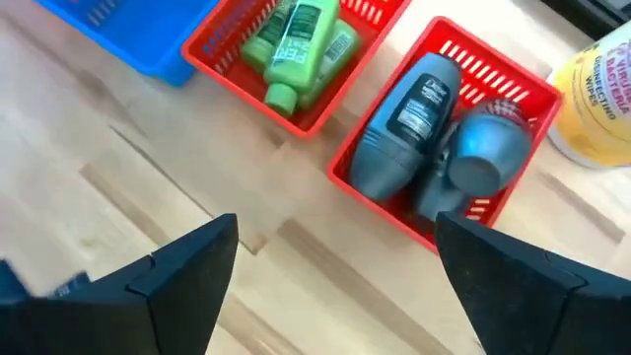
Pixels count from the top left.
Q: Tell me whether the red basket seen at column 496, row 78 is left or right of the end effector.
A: Going by the photo, right.
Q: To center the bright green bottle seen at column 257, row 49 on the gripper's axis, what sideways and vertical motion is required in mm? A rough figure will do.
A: Translate 58 millimeters left and 62 millimeters up.
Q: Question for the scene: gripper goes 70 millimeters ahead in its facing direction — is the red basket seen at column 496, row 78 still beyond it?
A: Yes
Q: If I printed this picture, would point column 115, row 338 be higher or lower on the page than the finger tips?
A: In the picture, point column 115, row 338 appears lower than the finger tips.
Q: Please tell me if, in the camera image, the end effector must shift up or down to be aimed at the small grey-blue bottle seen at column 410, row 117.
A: Shift up.
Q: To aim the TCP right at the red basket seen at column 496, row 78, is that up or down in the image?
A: Up, toward the red basket seen at column 496, row 78.
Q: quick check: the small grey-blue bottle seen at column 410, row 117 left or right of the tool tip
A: Hmm, right.
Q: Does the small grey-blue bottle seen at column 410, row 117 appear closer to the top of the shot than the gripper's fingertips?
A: Yes.
